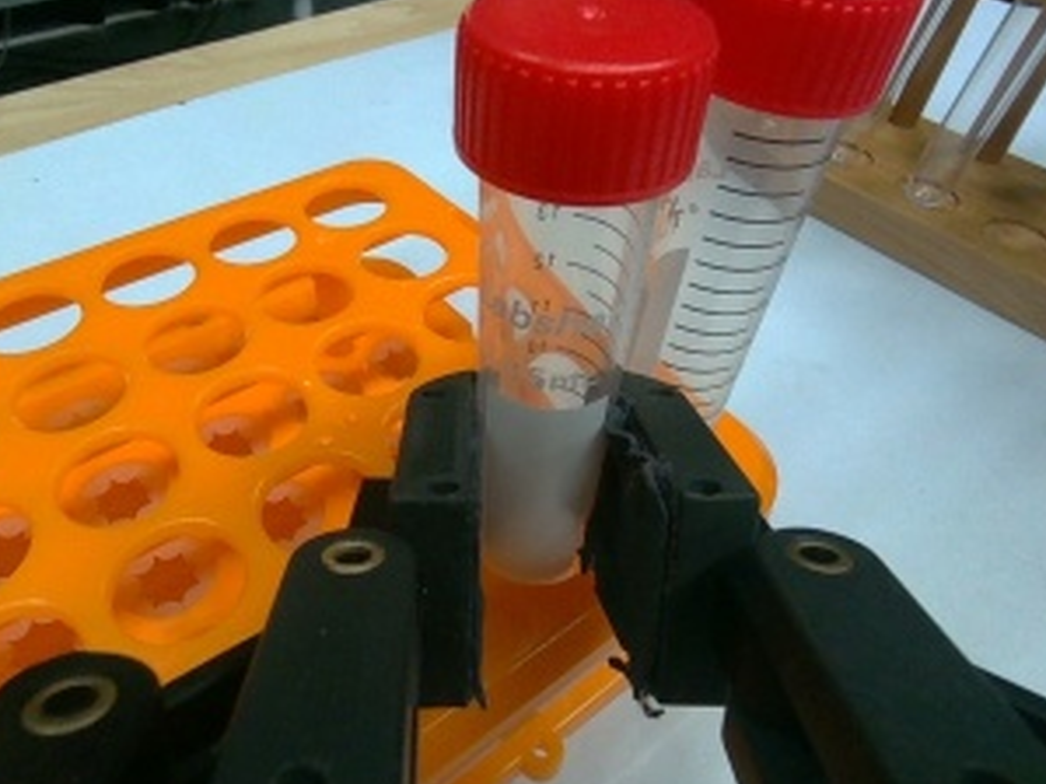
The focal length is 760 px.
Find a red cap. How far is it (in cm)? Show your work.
Position in the image: (585, 64)
Opposite edges: (456, 99), (708, 99)
Span in pixels = 708 − 456 = 252 px
Actual span ≈ 1.7 cm
Depth = focal length × actual span ÷ span in pixels = 760 × 1.7 ÷ 252 = 5.1 cm
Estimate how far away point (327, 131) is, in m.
0.288
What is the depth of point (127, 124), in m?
0.289
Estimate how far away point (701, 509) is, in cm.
7.0
